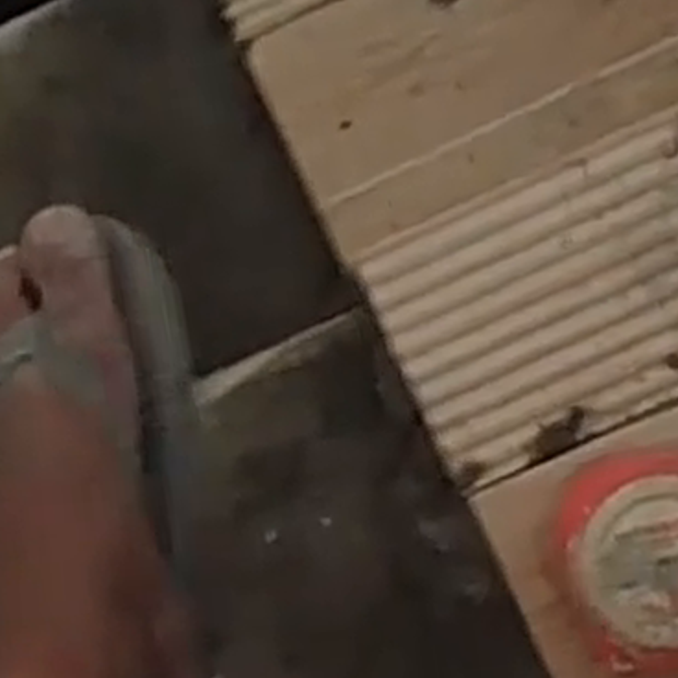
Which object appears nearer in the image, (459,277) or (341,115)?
(459,277)

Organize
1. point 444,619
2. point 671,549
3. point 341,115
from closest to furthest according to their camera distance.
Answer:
point 671,549, point 444,619, point 341,115

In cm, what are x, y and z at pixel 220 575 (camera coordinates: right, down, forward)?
(-5.0, 9.9, 61.5)

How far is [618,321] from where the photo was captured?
55.7cm

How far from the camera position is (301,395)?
0.617 m

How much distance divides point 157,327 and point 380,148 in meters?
0.225

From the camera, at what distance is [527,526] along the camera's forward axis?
56.0 centimetres

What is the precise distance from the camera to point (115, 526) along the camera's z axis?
56.7cm

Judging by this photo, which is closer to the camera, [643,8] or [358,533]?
[358,533]

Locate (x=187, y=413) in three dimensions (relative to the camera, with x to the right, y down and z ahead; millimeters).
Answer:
(-63, 31, 607)

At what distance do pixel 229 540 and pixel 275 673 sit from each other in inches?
2.35

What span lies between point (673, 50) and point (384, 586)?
1.127 ft

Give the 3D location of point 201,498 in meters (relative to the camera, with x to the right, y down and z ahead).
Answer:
(-0.057, 0.066, 0.612)

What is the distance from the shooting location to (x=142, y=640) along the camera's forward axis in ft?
1.841

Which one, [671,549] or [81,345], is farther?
[81,345]

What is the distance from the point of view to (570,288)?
22.01 inches

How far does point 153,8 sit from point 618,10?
0.868ft

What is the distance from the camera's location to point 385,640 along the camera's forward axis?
626 mm

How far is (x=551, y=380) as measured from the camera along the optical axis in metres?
0.556

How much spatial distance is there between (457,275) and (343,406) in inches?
3.51

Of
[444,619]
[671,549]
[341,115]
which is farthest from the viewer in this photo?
[341,115]

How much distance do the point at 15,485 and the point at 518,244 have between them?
214 millimetres

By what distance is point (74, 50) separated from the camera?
0.834m
